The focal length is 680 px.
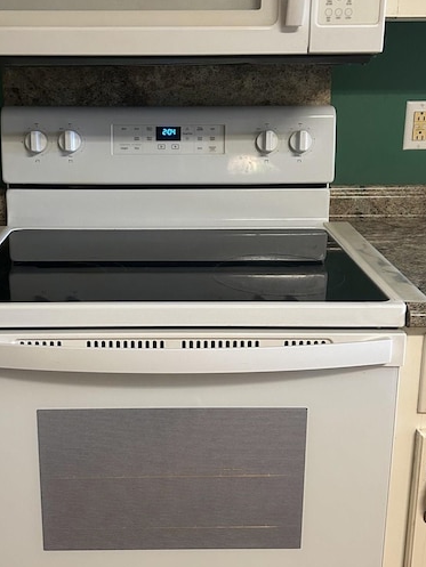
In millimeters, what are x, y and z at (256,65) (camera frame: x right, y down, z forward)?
(97, -489, 1522)

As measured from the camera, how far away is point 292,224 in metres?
1.55

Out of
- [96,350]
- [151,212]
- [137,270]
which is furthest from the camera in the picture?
[151,212]

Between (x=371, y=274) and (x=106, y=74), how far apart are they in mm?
735

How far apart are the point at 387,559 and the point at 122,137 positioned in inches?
38.7

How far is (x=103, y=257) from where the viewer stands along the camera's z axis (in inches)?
52.7

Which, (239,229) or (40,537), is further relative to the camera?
(239,229)

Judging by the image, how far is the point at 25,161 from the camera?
1.47 metres

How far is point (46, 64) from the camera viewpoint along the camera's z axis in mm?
1292

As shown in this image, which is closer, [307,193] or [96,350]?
[96,350]

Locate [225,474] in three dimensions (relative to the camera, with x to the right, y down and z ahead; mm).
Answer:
(19, 316, 1153)

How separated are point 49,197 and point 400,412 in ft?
2.79

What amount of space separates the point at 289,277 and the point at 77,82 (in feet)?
2.21

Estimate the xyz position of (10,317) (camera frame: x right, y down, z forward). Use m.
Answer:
(-0.32, 0.05, 1.07)

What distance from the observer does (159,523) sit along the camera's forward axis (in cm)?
117

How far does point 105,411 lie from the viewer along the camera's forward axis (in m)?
1.11

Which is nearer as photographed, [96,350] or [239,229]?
[96,350]

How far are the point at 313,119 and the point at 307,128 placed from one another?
23 millimetres

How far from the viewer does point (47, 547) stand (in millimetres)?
1172

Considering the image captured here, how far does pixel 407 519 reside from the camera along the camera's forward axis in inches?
49.0

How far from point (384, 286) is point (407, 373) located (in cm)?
15

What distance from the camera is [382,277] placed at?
4.03 ft

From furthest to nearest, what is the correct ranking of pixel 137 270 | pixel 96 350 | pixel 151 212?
pixel 151 212 → pixel 137 270 → pixel 96 350
